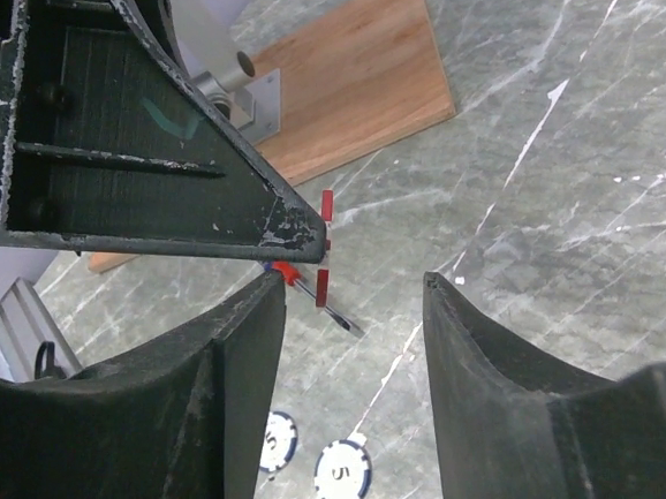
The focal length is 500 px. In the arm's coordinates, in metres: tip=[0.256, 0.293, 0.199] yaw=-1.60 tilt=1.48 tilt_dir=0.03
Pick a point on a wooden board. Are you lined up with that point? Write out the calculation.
Wooden board: at (363, 77)
Going straight down, the gripper lands at: (523, 414)
Error right in the image ≈ -0.096 m
Error up in the image ≈ 0.315 m
Image right, in the arm's axes = (cos(yaw), sin(yaw)) = (cos(-1.60), sin(-1.60)) = (-0.029, -1.000)
Image up, in the arm's axes = (-sin(yaw), cos(yaw)) = (1.000, -0.029)
Move = error right · image right + error up · image up = -0.096 · (-0.029, -1.000) + 0.315 · (1.000, -0.029) = (0.318, 0.087) m
Goal = tip + move = (0.256, 0.293) + (0.318, 0.087) = (0.574, 0.380) m
Length of the move = √(0.318² + 0.087²) = 0.330 m
Lined up (within 0.02 m)? 0.330 ≥ 0.02, so no
